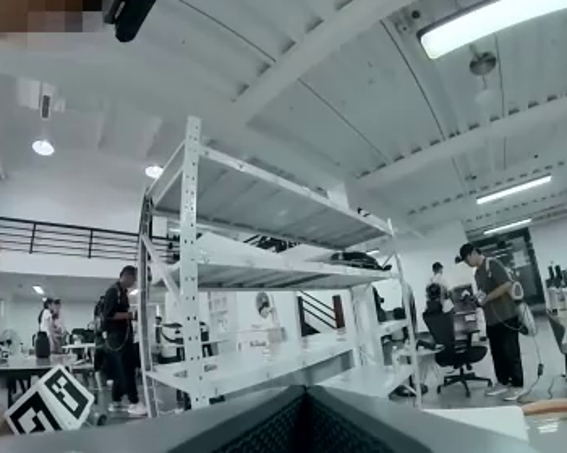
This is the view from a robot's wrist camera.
Input: In this picture, how far from the camera is the point at column 457, row 122?
A. 1.13 meters B. 2.21 meters C. 4.32 meters
Output: B
Input: i need the depth for the point at column 410, row 60
A. 1.62 meters B. 2.79 meters C. 0.94 meters D. 0.54 meters
Output: A
Input: Compute the norm of the vector from the point at column 370, row 115 to the point at column 409, row 80.
A. 0.51 meters B. 5.19 meters C. 1.10 meters D. 2.39 meters
Output: A
